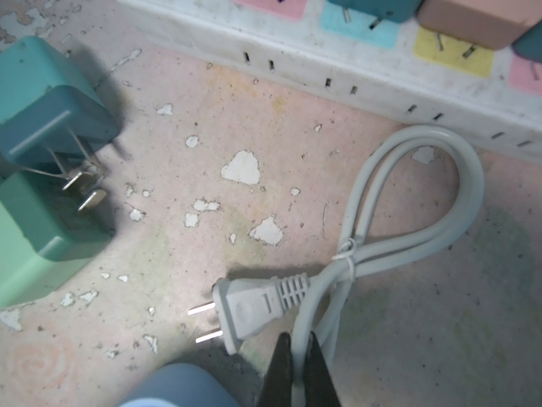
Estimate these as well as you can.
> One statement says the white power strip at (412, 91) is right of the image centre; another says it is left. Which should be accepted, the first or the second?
the first
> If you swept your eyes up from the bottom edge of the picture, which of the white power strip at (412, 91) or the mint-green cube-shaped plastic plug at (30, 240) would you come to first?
the mint-green cube-shaped plastic plug
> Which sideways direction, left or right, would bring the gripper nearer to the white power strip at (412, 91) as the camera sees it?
right
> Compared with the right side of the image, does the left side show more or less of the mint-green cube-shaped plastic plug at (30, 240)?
more
